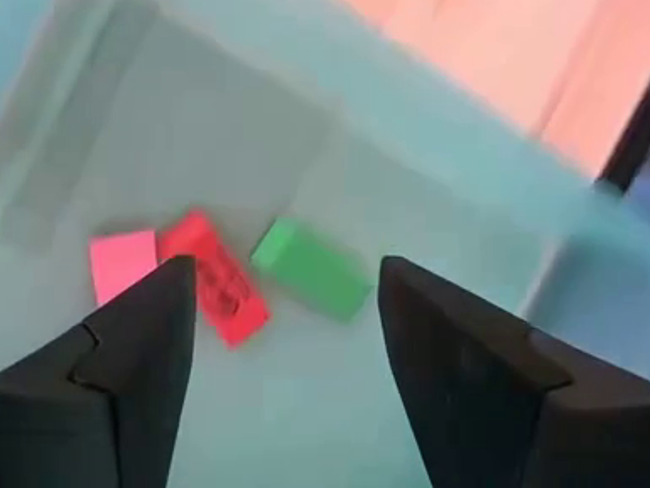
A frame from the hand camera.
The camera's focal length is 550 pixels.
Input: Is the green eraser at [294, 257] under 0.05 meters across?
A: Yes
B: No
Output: A
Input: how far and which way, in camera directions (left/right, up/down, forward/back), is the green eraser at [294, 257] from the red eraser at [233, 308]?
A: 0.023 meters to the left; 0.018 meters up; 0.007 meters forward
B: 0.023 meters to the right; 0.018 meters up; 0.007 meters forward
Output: B
